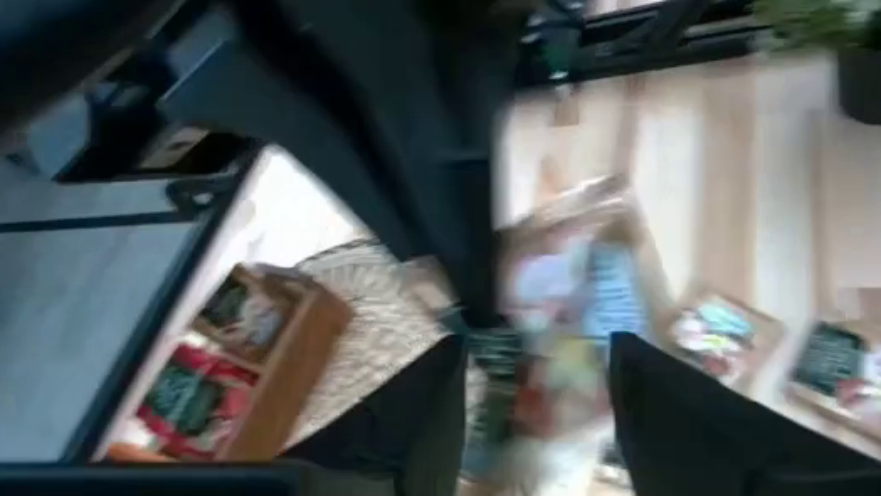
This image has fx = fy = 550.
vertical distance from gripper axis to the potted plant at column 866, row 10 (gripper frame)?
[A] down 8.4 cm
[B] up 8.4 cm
B
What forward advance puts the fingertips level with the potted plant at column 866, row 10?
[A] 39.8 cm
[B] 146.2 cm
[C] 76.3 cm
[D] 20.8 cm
D
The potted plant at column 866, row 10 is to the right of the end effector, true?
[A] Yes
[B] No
A
